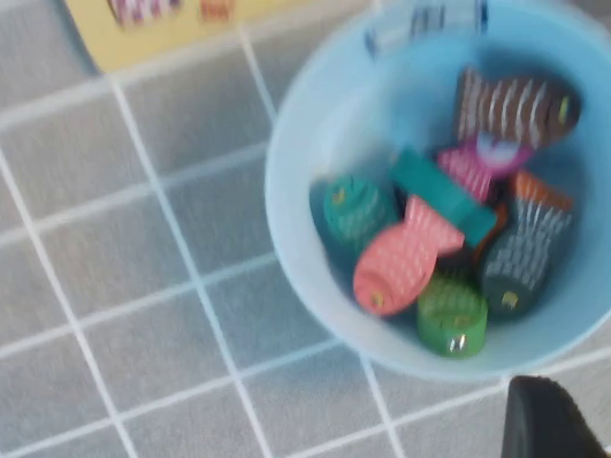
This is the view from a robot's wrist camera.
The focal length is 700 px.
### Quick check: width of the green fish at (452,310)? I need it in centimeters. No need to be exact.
About 2 centimeters

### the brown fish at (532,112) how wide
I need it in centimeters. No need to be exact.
About 2 centimeters

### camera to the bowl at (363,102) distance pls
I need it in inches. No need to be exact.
About 10 inches

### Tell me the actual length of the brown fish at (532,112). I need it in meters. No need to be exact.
About 0.04 meters

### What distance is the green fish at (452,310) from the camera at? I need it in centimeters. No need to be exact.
About 22 centimeters

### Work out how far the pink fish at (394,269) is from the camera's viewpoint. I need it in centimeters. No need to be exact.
About 23 centimeters

